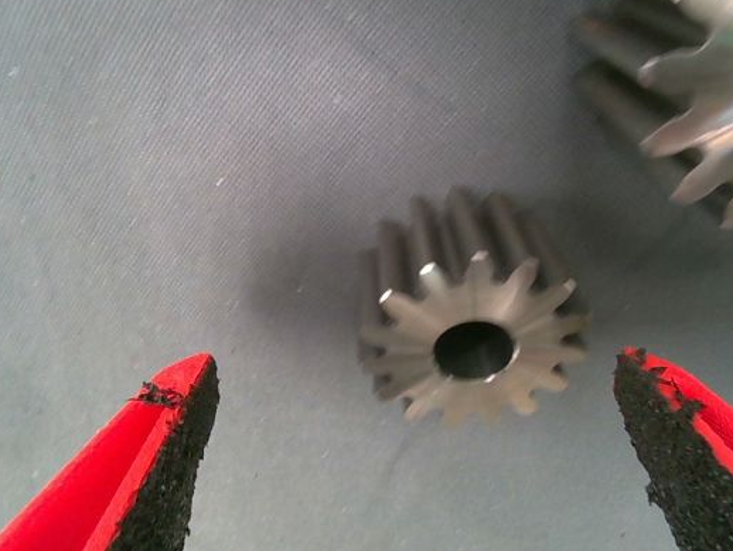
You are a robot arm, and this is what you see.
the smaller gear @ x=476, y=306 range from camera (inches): 3.8
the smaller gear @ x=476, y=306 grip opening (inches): 1.6
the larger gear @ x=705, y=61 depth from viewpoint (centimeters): 6.9
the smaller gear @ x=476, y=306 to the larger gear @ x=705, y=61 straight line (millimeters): 51
